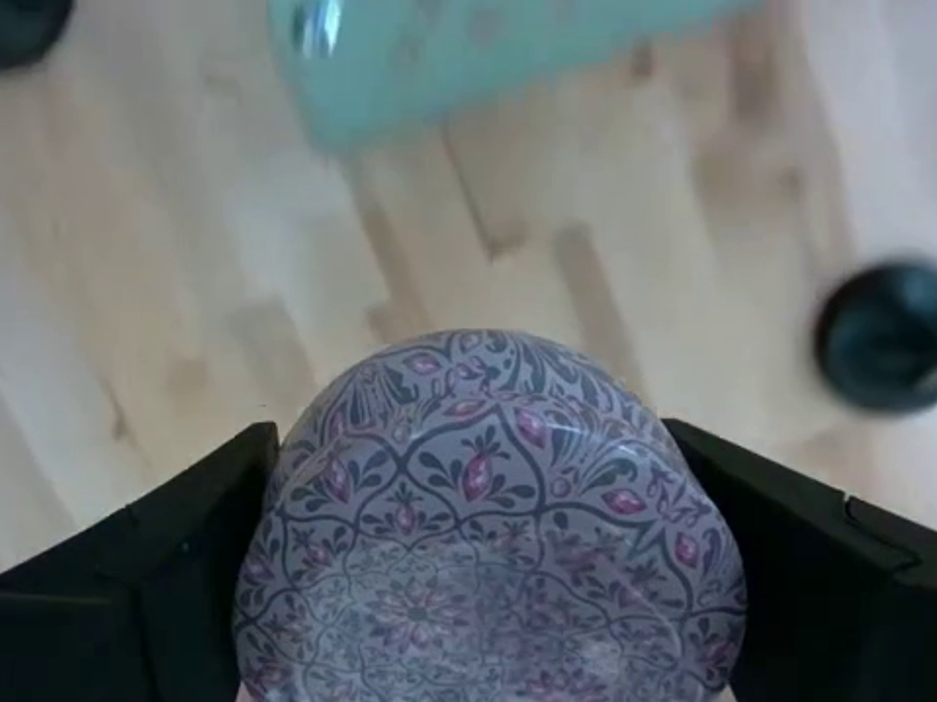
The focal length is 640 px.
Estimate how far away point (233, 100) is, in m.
0.26
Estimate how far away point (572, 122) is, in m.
0.26
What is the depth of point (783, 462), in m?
0.29
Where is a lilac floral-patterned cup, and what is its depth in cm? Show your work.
Pixel: (493, 558)
Edges: (263, 517), (720, 517)
Apparent span = 720 - 263 = 457 px
Real span ≈ 5.4 cm
Distance = focal length × real span / apparent span = 640 × 5.4 / 457 = 7.6 cm
